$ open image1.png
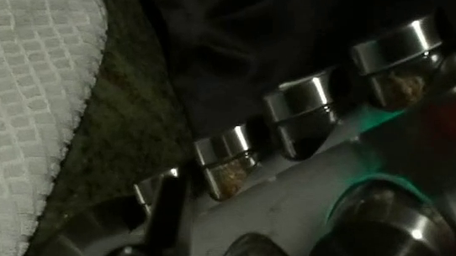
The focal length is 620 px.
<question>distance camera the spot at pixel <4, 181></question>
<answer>34.0 centimetres</answer>
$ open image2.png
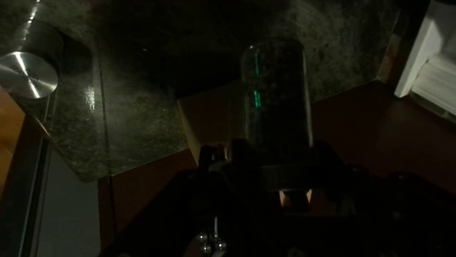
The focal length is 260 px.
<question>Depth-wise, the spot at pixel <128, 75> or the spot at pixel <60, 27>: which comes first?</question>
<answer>the spot at pixel <60, 27></answer>
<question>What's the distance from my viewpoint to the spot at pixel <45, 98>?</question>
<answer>32.7 centimetres</answer>
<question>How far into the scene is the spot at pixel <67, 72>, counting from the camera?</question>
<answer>31.8 centimetres</answer>
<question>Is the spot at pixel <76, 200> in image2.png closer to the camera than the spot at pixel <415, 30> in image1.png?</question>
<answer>no</answer>
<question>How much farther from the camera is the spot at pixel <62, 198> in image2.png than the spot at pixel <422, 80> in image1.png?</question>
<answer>20.7 centimetres</answer>
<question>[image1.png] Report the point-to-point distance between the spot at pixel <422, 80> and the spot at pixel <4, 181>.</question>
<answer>22.6 centimetres</answer>
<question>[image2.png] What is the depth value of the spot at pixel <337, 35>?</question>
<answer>45.0 centimetres</answer>
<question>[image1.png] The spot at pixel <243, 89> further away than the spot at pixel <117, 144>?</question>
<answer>yes</answer>
